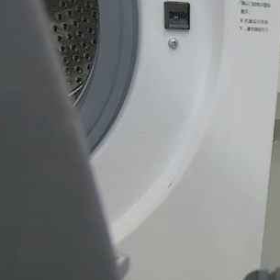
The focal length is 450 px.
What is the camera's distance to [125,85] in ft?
1.346

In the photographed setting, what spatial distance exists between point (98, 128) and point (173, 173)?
78mm

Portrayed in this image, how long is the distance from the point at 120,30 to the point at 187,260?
0.237 meters

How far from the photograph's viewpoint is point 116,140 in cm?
43.0

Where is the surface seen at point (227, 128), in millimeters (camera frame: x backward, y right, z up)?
(-429, 79, 11)

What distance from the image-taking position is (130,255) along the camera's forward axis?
1.520 ft

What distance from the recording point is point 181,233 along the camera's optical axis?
465mm

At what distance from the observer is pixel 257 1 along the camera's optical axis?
38.8cm

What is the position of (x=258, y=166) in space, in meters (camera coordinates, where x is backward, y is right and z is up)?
(-0.453, 0.116, -0.026)

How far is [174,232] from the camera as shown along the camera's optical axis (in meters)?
0.463

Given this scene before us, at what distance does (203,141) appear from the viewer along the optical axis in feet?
1.407

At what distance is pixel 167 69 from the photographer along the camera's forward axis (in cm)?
41.2

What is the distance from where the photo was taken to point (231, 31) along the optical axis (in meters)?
0.395

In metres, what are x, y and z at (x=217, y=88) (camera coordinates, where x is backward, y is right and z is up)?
(-0.412, 0.068, 0.046)
